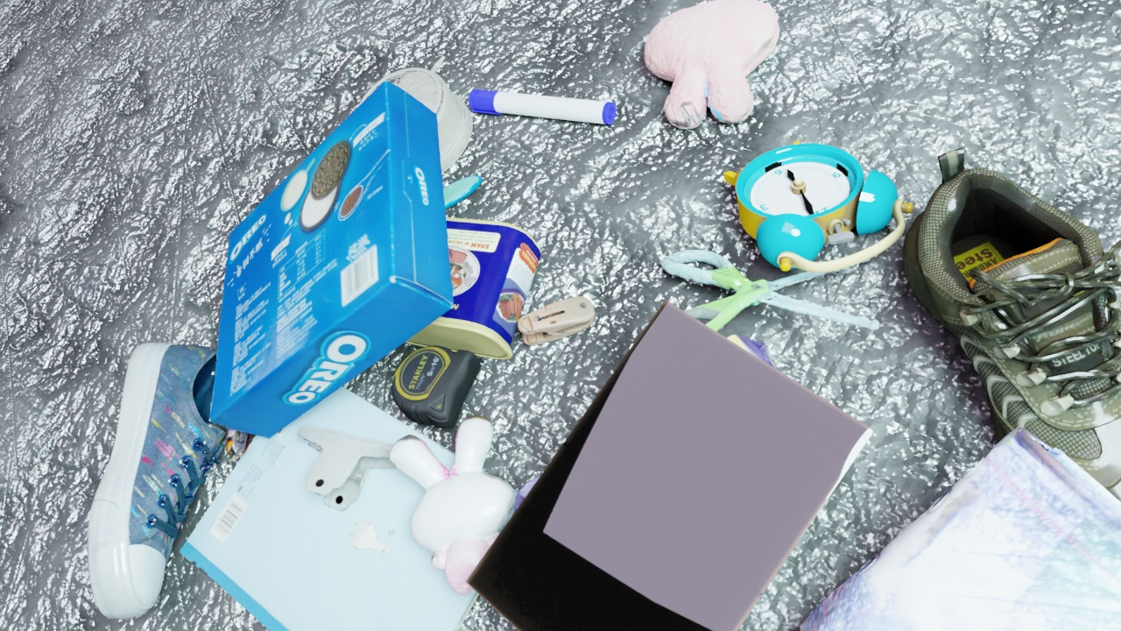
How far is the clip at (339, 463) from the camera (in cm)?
61.4
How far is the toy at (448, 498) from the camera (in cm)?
55.7
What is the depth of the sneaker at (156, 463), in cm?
66.1
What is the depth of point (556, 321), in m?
0.596
